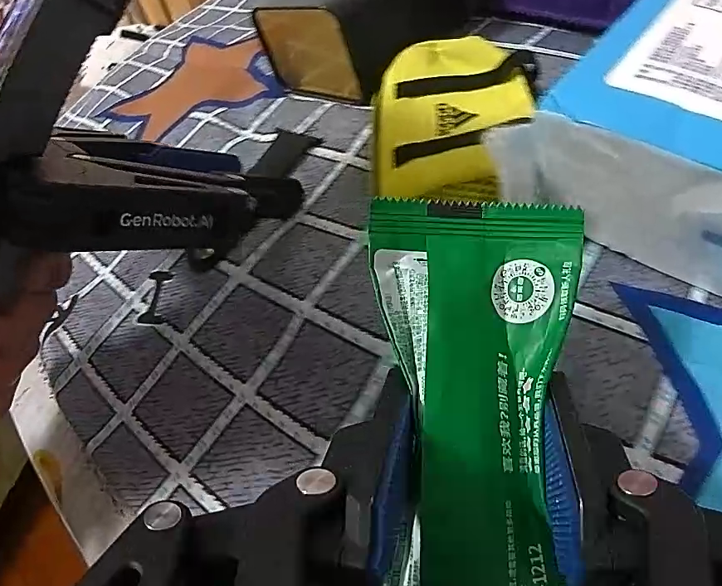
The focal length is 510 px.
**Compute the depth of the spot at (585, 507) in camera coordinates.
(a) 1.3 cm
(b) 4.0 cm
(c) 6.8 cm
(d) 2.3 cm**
(c) 6.8 cm

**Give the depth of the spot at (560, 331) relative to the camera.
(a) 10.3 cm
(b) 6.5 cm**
(a) 10.3 cm

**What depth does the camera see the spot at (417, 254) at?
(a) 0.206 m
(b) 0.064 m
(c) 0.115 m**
(c) 0.115 m

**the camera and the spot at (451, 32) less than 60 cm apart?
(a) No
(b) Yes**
(b) Yes

